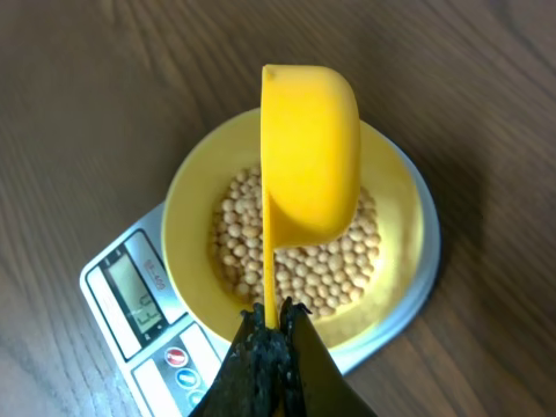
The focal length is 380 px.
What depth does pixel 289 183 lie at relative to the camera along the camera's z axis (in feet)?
0.343

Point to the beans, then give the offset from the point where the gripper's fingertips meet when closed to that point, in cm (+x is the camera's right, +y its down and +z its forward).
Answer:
[343, 272], offset (3.7, -0.1, 10.1)

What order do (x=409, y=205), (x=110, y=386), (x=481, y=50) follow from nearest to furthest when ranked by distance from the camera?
(x=409, y=205) → (x=110, y=386) → (x=481, y=50)

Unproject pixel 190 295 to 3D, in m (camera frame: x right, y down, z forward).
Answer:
(-0.041, 0.040, 0.173)

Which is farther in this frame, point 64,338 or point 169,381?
point 64,338

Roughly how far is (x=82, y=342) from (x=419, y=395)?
0.725 ft

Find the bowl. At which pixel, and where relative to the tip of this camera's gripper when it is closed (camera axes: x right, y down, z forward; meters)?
[414,220], offset (0.062, -0.029, 0.067)

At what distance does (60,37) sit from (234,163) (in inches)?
10.37

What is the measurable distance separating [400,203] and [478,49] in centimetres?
17.2

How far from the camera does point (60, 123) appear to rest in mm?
315

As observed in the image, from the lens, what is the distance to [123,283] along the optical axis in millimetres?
244

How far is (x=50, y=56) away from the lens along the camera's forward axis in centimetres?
34.0

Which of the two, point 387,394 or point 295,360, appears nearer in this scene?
point 295,360

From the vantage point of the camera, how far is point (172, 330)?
8.99 inches

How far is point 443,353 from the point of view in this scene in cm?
21.9

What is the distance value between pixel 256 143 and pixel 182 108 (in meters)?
0.123

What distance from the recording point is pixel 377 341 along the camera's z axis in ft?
0.672

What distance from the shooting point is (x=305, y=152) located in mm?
105

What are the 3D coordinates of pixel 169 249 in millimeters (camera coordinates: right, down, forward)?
(-52, 20, 177)
